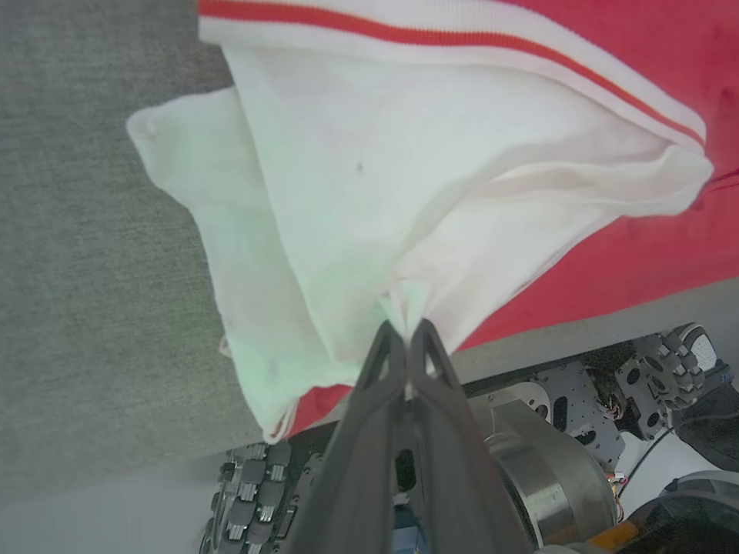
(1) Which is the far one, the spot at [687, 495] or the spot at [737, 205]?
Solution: spot at [687, 495]
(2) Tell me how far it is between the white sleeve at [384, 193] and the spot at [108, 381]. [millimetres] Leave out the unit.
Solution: 116
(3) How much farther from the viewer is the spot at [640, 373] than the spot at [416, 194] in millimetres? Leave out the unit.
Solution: 364
